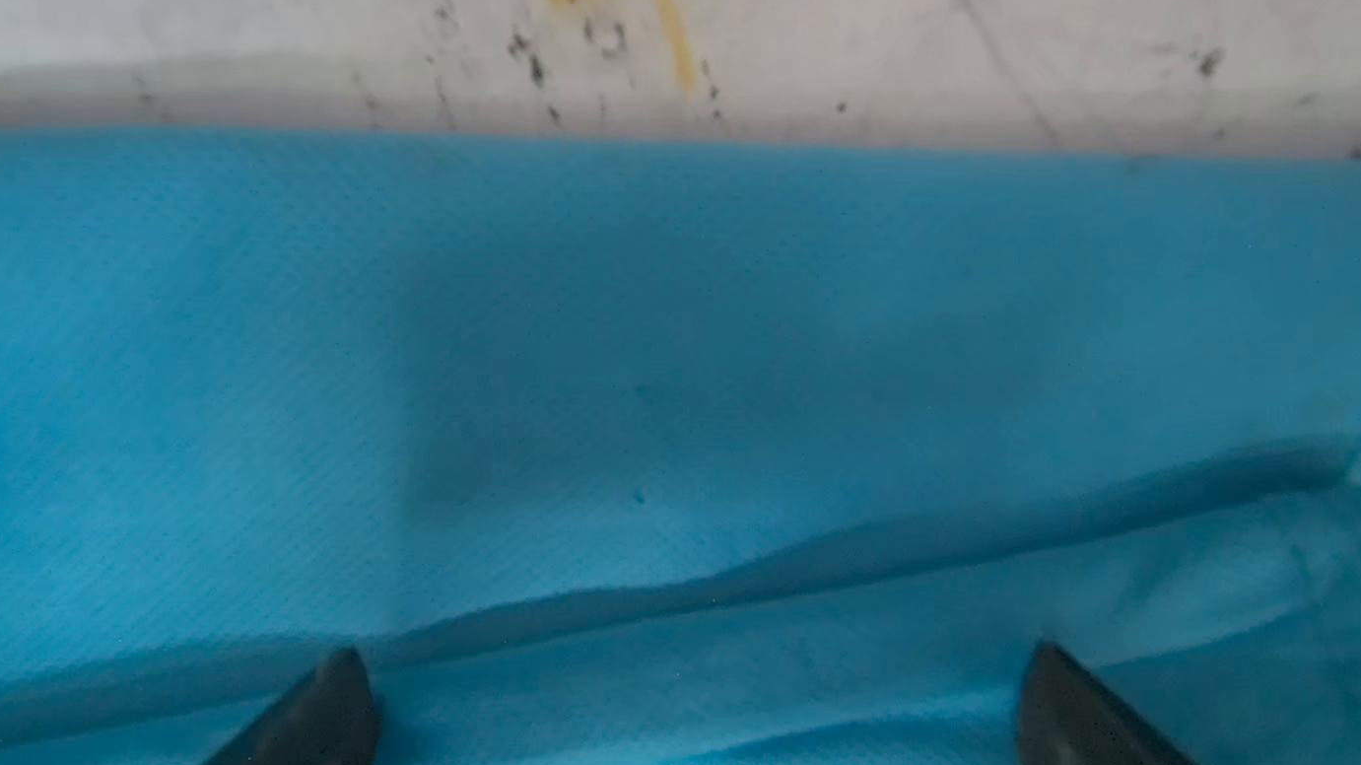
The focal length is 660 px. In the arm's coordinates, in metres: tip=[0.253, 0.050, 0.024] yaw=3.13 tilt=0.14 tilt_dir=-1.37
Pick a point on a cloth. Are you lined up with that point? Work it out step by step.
Cloth: at (204, 405)
Where the gripper would land: (687, 685)
Gap right in the picture ~ -0.064 m
Gap up in the picture ~ 0.038 m
Picture right, in the arm's axes = (cos(yaw), sin(yaw)) = (cos(3.13), sin(3.13)) = (-1.000, 0.012)
Picture up, in the arm's axes = (-sin(yaw), cos(yaw)) = (-0.012, -1.000)
Move = gap right * picture right + gap up * picture up = -0.064 * (-1.000, 0.012) + 0.038 * (-0.012, -1.000) = (0.064, -0.039) m
New position = tip + move = (0.253, 0.050) + (0.064, -0.039) = (0.317, 0.011) m
Length of the move = sqrt(0.064**2 + (-0.039)**2) = 0.075 m
Lined up (within 0.02 m)? 0.075 >= 0.02, so no
